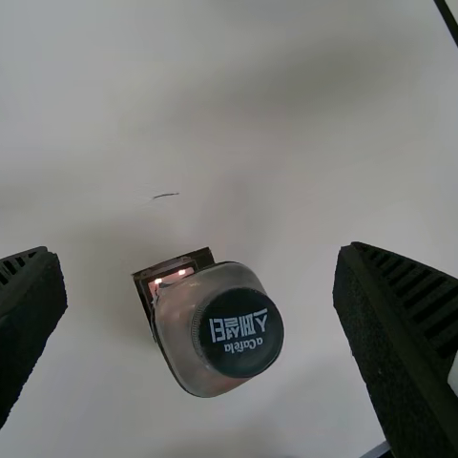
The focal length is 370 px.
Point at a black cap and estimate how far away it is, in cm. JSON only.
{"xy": [237, 328], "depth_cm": 15.0}
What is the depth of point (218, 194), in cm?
34.4
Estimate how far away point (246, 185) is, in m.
0.352
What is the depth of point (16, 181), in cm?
30.9
